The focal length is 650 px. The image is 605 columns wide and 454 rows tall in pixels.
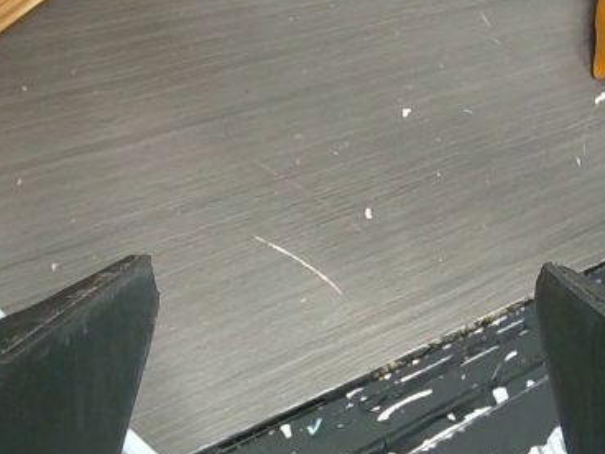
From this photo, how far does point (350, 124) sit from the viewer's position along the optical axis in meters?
0.550

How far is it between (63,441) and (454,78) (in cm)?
55.1

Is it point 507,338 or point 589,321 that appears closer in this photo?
point 589,321

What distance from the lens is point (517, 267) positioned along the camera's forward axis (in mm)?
554

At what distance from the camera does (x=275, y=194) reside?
0.512m

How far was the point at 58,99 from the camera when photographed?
48.7 cm

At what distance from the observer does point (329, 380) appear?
0.481 meters

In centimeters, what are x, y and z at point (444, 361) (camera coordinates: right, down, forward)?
(11.3, 10.6, 51.0)

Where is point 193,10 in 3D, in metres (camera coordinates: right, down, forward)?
(-0.091, -0.181, 0.541)

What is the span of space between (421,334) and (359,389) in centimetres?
6.8

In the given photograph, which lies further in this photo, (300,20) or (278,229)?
(300,20)

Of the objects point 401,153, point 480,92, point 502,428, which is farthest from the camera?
point 480,92

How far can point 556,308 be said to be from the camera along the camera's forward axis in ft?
0.436

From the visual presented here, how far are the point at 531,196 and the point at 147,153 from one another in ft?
1.117

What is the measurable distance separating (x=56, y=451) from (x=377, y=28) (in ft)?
1.779

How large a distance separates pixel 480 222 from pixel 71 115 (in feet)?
1.127

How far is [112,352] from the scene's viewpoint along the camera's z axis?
0.126 m

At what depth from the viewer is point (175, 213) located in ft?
1.596

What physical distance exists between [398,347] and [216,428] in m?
0.149

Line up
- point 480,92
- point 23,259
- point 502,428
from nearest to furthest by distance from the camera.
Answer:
point 23,259
point 502,428
point 480,92

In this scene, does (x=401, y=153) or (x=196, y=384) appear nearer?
(x=196, y=384)

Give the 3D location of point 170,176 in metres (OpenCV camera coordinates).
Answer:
(-0.099, -0.038, 0.493)

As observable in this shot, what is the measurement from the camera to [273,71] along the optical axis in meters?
0.544
